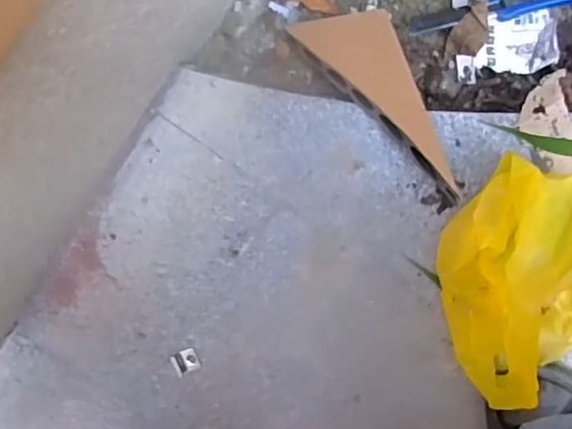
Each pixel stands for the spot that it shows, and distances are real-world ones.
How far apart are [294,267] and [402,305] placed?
0.123 meters

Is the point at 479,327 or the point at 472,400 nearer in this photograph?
the point at 479,327

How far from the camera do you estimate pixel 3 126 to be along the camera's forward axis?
0.417 m

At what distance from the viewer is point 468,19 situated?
604 mm

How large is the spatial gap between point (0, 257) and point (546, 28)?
0.600m

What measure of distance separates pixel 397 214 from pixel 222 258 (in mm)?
198

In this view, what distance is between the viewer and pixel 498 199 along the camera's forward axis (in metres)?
0.528

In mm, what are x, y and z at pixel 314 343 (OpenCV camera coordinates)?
(32, 143, 649)

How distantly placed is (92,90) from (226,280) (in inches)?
9.93

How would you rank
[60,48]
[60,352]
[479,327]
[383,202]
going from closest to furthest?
[60,48] → [479,327] → [383,202] → [60,352]

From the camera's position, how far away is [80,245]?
667 millimetres

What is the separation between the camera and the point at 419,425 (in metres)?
0.646

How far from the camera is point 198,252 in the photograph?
647 millimetres

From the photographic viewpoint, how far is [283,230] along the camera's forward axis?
635 mm

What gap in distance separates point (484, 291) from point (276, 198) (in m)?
0.235

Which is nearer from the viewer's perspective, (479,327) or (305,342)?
(479,327)

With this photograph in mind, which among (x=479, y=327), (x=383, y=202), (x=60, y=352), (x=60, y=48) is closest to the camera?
(x=60, y=48)

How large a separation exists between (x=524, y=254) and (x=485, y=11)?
275mm

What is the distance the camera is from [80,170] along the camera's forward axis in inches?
23.01

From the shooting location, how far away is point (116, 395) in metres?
0.679

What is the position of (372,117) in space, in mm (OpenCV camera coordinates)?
(91, -101, 595)

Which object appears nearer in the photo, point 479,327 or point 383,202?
point 479,327

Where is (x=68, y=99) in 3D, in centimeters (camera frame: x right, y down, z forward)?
(-17.6, -9.4, 47.4)
